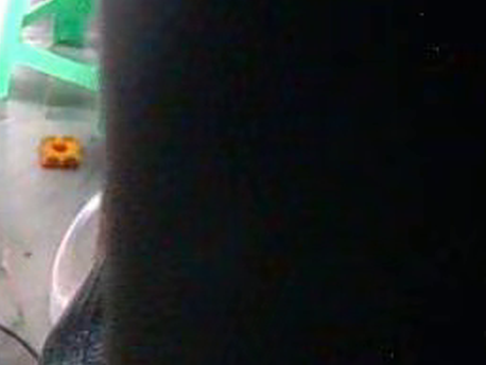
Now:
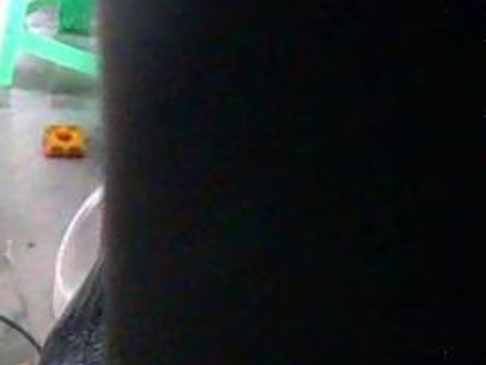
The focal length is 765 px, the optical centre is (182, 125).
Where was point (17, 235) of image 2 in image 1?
[14, 244]
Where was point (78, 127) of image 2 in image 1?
[73, 138]
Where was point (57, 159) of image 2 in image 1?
[53, 170]
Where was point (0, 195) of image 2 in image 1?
out of view
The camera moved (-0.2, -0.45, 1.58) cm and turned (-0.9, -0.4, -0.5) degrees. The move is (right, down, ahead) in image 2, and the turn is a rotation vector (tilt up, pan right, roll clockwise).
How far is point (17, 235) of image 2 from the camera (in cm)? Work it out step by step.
Match in image 1: (14, 244)
Lens distortion: small
Corrected for the turn = (14, 244) rotated by (0.9, 0.4, 0.5) degrees = (19, 230)
Disparity in y = 230 - 235 = -5 px, too small to triangulate
Depth: about 112.8 cm
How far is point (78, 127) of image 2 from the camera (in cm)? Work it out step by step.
Match in image 1: (73, 138)
Lens distortion: small
Corrected for the turn = (73, 138) rotated by (0.9, 0.4, 0.5) degrees = (78, 125)
Disparity in y = 125 - 127 = -2 px, too small to triangulate
Depth: about 134.2 cm
